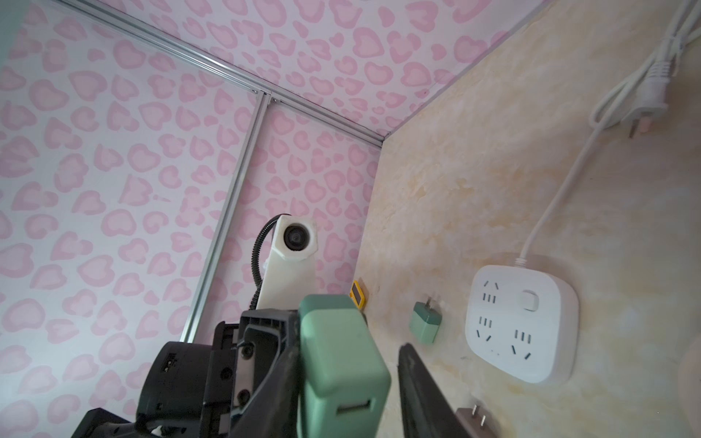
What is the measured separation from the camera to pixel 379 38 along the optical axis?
51.4 cm

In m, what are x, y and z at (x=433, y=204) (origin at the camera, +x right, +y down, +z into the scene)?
(0.162, -0.027, 0.469)

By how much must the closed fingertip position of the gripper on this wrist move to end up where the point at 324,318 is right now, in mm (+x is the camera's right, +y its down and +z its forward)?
(-8, -14, 3)

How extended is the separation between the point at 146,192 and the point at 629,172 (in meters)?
0.90

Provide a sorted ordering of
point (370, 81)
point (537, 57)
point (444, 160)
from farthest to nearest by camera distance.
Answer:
point (370, 81) → point (444, 160) → point (537, 57)

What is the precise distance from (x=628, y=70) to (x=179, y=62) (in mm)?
923

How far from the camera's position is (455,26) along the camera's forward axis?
0.45 metres

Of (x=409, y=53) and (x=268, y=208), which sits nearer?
(x=409, y=53)

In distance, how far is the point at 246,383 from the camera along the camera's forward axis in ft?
0.46

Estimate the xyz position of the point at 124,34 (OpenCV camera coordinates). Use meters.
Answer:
(-0.599, -0.464, 0.654)

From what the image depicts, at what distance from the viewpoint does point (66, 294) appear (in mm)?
584

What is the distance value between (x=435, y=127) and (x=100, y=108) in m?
0.84

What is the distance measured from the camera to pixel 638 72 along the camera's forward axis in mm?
220

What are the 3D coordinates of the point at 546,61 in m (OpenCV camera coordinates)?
(0.263, -0.197, 0.324)

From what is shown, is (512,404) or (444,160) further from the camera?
(444,160)

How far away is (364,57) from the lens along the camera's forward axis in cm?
57.1

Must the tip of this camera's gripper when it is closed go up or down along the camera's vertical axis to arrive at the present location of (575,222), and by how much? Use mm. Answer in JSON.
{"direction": "up", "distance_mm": 49}

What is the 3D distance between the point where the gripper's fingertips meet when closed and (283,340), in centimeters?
3.2

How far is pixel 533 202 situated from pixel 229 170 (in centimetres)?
72.1

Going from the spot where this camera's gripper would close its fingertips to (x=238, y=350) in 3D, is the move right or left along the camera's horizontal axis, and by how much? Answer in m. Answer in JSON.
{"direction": "left", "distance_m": 0.066}

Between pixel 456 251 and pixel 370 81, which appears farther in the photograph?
pixel 370 81

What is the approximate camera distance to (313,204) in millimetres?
797

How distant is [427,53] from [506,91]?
0.21 meters

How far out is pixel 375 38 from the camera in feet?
1.70

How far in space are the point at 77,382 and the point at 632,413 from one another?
3.177 ft

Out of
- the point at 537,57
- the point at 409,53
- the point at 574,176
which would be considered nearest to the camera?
the point at 574,176

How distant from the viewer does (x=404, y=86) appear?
61.9cm
